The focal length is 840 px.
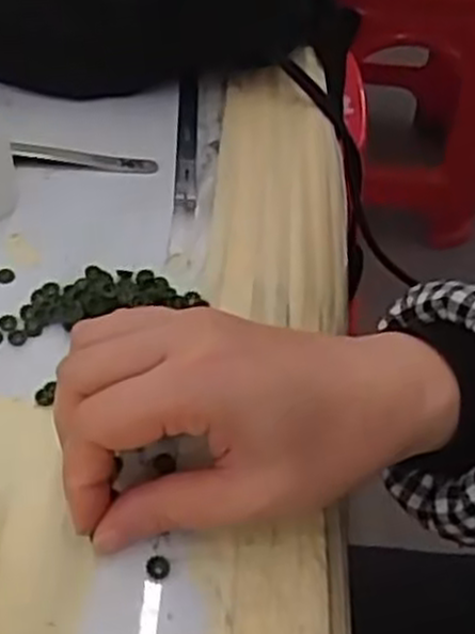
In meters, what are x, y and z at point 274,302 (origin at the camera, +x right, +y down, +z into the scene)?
(0.017, -0.007, 0.386)

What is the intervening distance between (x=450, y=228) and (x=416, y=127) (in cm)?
35.7

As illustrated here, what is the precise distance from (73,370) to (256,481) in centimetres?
7.2

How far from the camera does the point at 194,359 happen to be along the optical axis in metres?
0.271

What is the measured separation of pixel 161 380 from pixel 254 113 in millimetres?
246

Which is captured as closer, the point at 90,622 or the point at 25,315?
the point at 90,622

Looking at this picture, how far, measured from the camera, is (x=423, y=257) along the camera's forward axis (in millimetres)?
1642

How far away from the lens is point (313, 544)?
309 millimetres

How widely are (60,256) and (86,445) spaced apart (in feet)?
0.468

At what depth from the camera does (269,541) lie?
0.307m

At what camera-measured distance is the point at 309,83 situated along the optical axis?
49.4 centimetres

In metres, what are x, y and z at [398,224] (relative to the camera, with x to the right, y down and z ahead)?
(0.296, -0.173, 1.581)

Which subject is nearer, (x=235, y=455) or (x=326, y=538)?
(x=235, y=455)

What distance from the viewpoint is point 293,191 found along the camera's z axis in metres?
0.436

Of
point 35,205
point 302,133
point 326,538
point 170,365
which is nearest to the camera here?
point 170,365

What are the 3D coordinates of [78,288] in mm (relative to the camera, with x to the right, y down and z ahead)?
(-72, -13, 373)

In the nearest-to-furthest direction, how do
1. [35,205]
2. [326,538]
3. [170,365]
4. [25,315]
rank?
[170,365] → [326,538] → [25,315] → [35,205]

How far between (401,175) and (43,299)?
47.79 inches

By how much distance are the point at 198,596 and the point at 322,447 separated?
0.224ft

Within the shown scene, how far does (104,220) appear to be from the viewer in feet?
1.364

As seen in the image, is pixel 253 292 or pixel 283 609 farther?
pixel 253 292

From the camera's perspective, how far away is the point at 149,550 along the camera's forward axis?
0.984 feet

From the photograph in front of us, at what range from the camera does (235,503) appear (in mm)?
286
